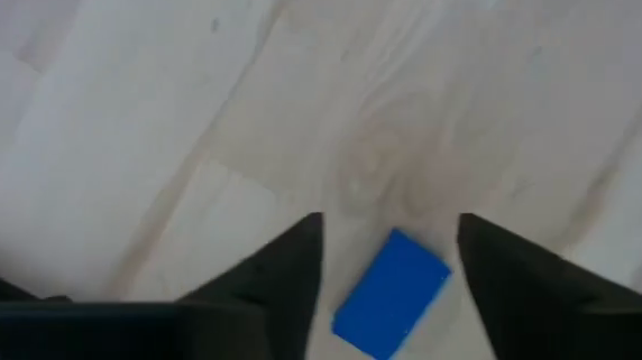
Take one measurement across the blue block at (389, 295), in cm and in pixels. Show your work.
Real size ≈ 3.8 cm
Edge pixels: (360, 276), (421, 318)
Apparent size = sqrt((421 - 360)^2 + (318 - 276)^2) = 74 px
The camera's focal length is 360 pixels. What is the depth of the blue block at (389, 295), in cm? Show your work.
Depth = focal length * real size / apparent size = 360 * 3.8 / 74 = 18.5 cm
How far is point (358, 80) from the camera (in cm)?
18.9
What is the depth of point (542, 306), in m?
0.066
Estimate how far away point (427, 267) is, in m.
0.186
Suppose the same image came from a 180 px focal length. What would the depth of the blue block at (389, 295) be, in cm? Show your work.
Depth = focal length * real size / apparent size = 180 * 3.8 / 74 = 9.2 cm
